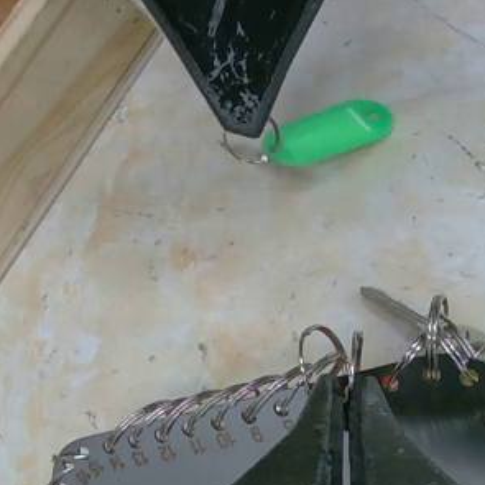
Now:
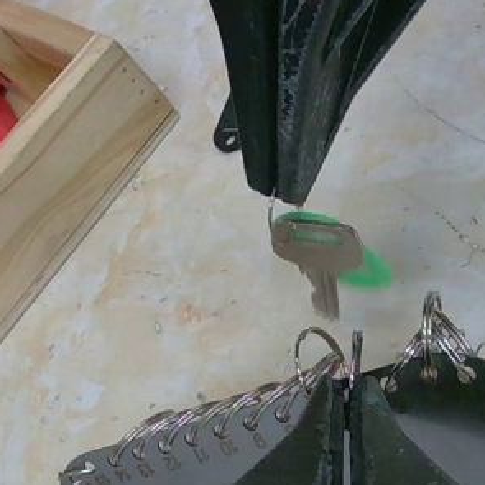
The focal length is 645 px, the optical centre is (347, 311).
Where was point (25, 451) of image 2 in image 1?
[26, 407]
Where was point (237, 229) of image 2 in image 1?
[232, 162]
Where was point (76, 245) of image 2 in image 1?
[62, 186]
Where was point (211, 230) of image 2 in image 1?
[204, 165]
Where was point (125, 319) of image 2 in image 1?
[119, 265]
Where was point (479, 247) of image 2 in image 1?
out of view
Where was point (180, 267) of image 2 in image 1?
[172, 206]
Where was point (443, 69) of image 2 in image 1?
out of view
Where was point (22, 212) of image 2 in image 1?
out of view
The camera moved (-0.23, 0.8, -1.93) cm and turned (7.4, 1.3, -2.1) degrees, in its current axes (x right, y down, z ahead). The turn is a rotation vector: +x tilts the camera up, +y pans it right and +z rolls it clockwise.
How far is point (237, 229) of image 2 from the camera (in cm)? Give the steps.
Match in image 1: (232, 162)
Lens distortion: small
Without the rotation = (232, 162) rotated by (-7.4, -1.3, 2.1) degrees = (223, 243)
Parallax in x = 223 − 237 = -14 px
Pixels from centre = 223 − 347 = -124 px
Depth = (focal length × move right − pixels from centre × move ahead) / parallax = (645 × (-0.23) − (-124) × (-1.93)) / (-14) = (-148.35 − 239.32) / (-14) = -387.67 / (-14) = 27.7 cm
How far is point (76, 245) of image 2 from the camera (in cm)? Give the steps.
Match in image 1: (62, 186)
Lens distortion: small
Without the rotation = (62, 186) rotated by (-7.4, -1.3, 2.1) degrees = (53, 259)
Parallax in x = 53 − 76 = -23 px
Pixels from centre = 53 − 347 = -294 px
Depth = (focal length × move right − pixels from centre × move ahead) / parallax = (645 × (-0.23) − (-294) × (-1.93)) / (-23) = (-148.35 − 567.42) / (-23) = -715.77 / (-23) = 31.1 cm
